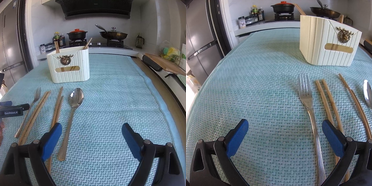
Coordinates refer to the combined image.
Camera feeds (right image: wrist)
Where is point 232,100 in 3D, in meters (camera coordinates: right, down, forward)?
(-0.093, 0.016, 0.162)

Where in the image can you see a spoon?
(368, 93)

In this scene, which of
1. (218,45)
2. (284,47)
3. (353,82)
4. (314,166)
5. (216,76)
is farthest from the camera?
(218,45)

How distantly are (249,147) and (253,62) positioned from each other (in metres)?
0.217

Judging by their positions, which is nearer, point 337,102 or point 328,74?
point 337,102

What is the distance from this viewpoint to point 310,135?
110mm

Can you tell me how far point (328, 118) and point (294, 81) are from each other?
0.097 metres

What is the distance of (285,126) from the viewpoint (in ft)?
0.404

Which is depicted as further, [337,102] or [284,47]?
[284,47]

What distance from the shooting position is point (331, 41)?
5.75 inches

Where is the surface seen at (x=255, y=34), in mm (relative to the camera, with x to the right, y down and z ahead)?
(-158, -384, 477)

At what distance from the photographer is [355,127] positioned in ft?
0.323

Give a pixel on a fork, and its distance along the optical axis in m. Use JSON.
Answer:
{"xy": [306, 97], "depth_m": 0.149}

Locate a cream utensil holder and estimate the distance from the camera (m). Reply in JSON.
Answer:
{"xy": [328, 43], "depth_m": 0.151}

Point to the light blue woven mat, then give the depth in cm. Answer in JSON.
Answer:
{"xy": [256, 86], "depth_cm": 18.0}

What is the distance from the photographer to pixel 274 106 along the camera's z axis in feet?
0.479

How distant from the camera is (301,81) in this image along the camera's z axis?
17.3 centimetres

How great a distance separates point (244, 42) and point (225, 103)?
376 mm

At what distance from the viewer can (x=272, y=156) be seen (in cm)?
9.6

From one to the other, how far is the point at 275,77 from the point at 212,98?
0.164 m

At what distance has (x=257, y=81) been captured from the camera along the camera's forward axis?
187mm
